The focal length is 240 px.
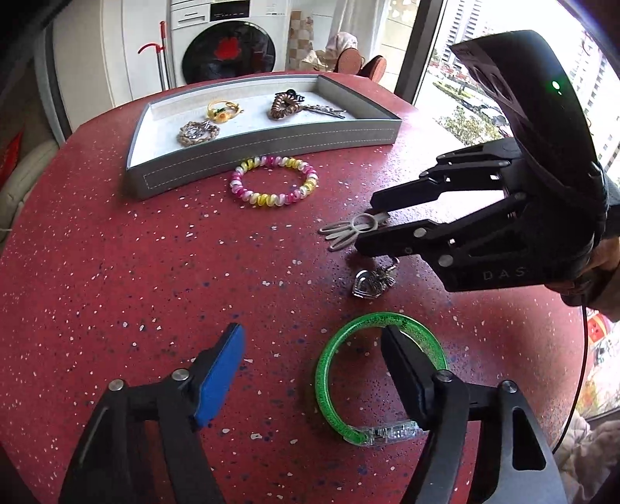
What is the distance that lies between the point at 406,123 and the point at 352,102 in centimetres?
9.8

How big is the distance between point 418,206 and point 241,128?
0.691 feet

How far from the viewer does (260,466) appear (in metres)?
0.087

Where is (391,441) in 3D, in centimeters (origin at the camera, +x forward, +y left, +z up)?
(9.5, -4.1, -9.2)

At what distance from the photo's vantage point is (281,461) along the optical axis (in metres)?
0.090

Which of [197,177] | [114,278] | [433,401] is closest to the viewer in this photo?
[433,401]

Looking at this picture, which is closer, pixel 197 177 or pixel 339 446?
pixel 339 446

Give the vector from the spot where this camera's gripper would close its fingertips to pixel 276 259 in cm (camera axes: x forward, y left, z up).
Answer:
(2.2, 2.3, 3.8)

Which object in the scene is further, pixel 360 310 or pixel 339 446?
pixel 360 310

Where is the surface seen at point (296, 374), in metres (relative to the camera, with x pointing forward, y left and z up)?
(0.117, 0.009, -0.057)

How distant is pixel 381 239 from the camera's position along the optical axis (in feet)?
0.461

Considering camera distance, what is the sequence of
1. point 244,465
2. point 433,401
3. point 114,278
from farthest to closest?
point 114,278 > point 244,465 > point 433,401

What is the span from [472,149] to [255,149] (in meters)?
0.183

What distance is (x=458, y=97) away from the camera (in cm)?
302.8

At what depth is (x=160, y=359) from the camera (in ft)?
0.357

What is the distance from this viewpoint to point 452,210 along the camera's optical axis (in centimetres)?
20.7

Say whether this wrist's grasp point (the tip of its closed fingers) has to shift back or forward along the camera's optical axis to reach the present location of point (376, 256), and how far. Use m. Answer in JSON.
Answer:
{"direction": "forward", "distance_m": 0.033}

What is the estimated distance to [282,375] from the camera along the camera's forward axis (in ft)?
0.380

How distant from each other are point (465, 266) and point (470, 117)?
197.22 inches

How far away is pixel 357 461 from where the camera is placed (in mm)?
93

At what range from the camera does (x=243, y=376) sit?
11.3 cm

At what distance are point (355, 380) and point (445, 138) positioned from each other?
39.1 centimetres

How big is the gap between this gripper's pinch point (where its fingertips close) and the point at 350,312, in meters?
0.025

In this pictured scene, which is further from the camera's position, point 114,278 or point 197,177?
point 197,177

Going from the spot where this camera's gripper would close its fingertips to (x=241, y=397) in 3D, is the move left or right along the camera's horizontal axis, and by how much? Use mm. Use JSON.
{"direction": "left", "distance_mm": 36}

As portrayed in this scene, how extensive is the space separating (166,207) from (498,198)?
0.382m

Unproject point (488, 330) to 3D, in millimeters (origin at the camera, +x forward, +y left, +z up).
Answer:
(140, -133, -49)
